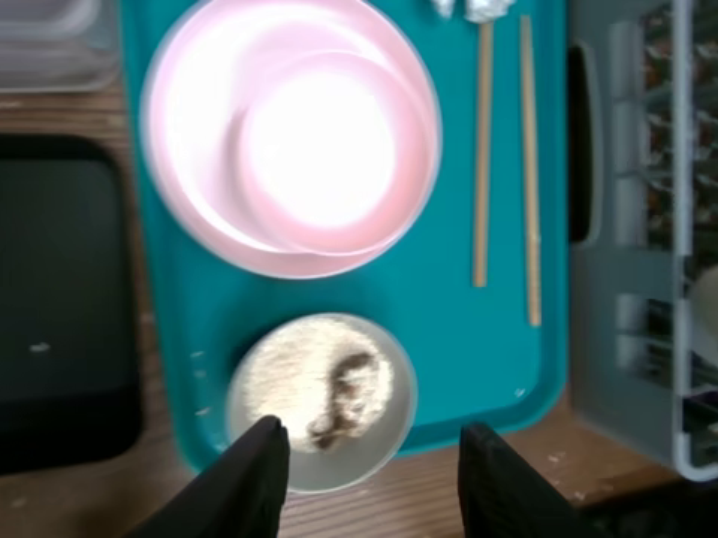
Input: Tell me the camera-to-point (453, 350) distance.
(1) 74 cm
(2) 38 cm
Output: (2) 38 cm
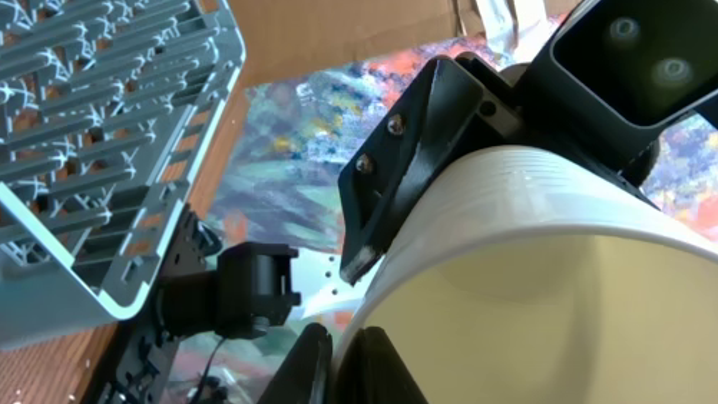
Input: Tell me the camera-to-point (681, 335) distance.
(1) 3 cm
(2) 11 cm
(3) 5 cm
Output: (2) 11 cm
